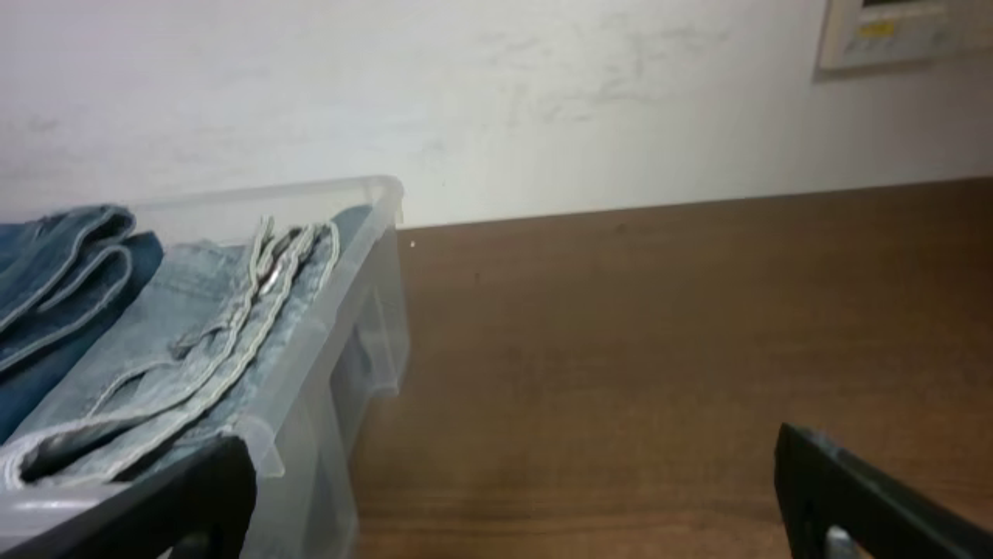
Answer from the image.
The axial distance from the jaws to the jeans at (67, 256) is 22.0 cm.
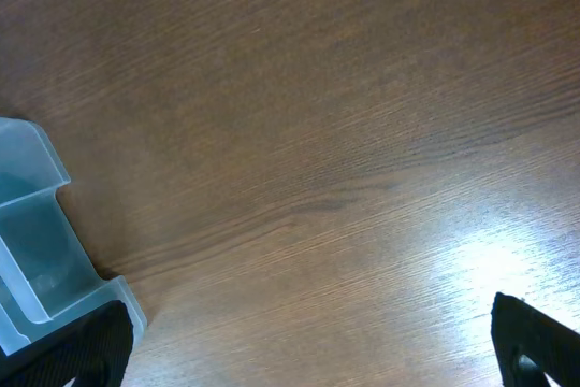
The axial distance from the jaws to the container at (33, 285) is 13.8 cm.
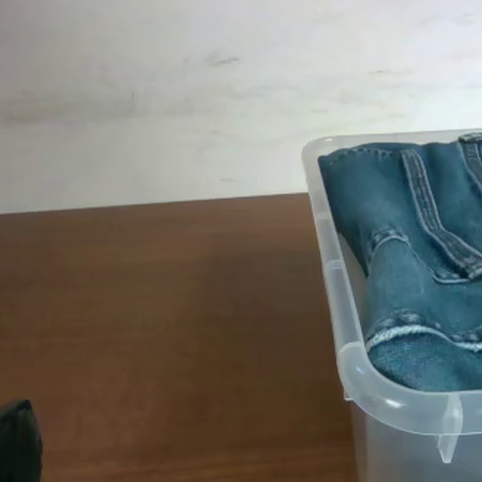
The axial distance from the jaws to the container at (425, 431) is 3.6 cm.
